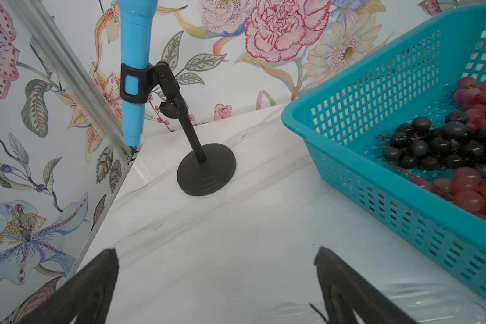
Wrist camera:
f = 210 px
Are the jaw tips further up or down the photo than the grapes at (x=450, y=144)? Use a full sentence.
The jaw tips are further down in the photo.

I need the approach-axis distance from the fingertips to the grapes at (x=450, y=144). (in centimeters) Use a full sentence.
Moving straight along its axis, the tool tip reaches the level of the grapes at (x=450, y=144) after 14.0 centimeters.

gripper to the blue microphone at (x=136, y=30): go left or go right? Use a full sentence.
Horizontally, the blue microphone at (x=136, y=30) is offset from the gripper to the left.

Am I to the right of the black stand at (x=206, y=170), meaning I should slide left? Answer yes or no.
yes

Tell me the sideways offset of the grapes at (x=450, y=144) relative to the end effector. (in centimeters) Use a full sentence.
The lateral offset of the grapes at (x=450, y=144) from the gripper fingertips is 25.8 centimeters right.

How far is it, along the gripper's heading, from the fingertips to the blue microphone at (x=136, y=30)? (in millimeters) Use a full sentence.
Measured along the approach axis, the fingertips are short of the blue microphone at (x=136, y=30) by 202 millimeters.

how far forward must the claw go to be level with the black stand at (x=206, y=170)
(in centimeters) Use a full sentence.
Projected onto the approach axis, the distance from the fingertips to the black stand at (x=206, y=170) comes to 23.2 centimeters.

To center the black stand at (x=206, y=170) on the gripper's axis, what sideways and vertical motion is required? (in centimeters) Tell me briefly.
The gripper should go 1.9 centimeters left and 10.5 centimeters down.

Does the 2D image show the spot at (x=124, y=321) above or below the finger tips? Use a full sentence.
In the 2D image, the spot at (x=124, y=321) is below the finger tips.

